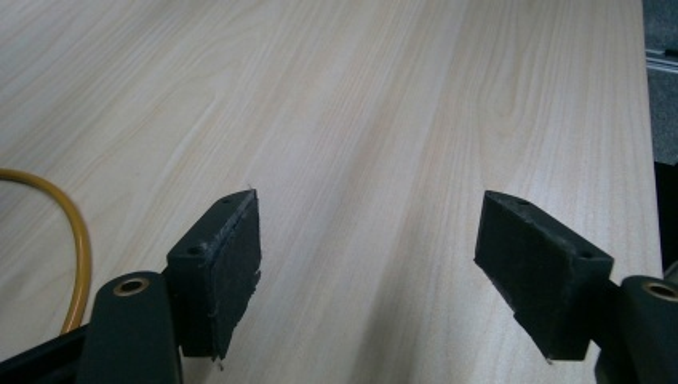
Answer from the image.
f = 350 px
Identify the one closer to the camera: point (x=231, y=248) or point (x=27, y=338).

point (x=231, y=248)

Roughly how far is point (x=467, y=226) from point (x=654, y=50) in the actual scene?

~1741 millimeters

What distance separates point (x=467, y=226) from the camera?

~156 millimeters

